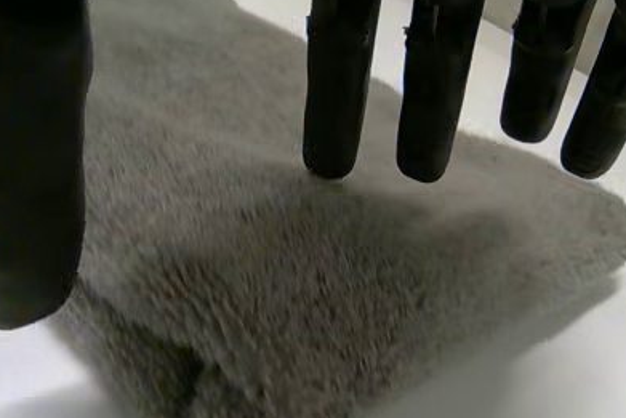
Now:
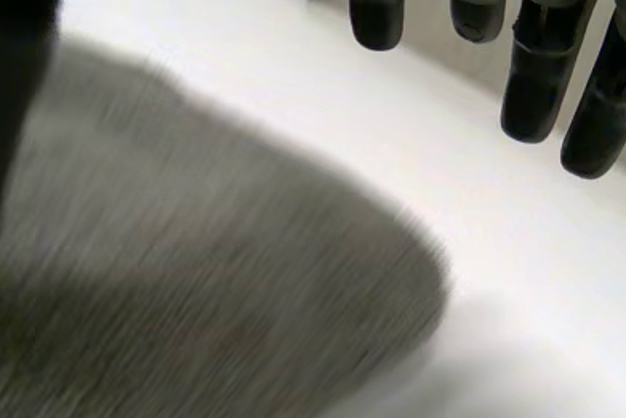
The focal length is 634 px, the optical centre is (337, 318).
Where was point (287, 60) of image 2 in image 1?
out of view
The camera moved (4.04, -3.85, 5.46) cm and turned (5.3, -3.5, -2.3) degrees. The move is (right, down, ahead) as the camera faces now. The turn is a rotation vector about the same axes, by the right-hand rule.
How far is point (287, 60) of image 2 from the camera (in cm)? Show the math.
Match in image 1: out of view, so can't triangulate
Depth ≈ 55.1 cm
